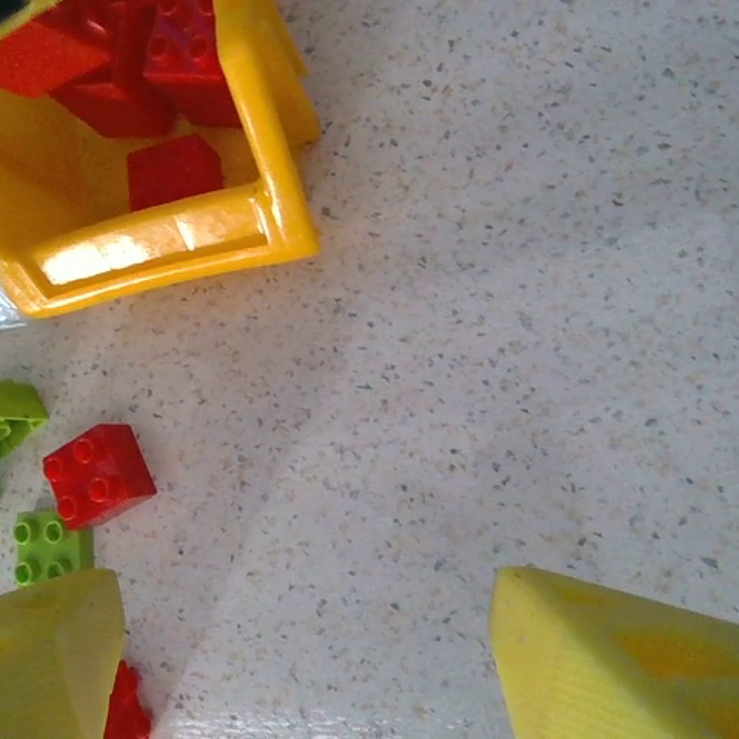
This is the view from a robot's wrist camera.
Centering the tool tip on the lime green lego at x=53, y=550 calls for a sideways translation of 10.1 cm left.
The distance separating the red lego block at x=97, y=473 from the fingertips is 15.5 cm.
In the camera picture, the jaws need to travel toward the yellow rectangular plastic bin at x=19, y=176 by going up.
In this image, the yellow rectangular plastic bin at x=19, y=176 sits on the gripper's left.
